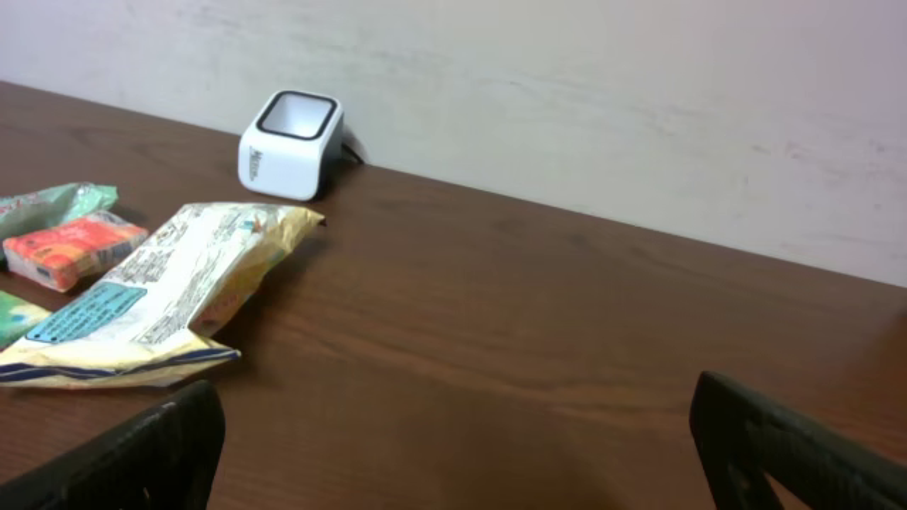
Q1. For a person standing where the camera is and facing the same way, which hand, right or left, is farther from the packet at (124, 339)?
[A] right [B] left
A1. [A]

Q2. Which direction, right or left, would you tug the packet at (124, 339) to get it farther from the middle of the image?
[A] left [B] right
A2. [A]

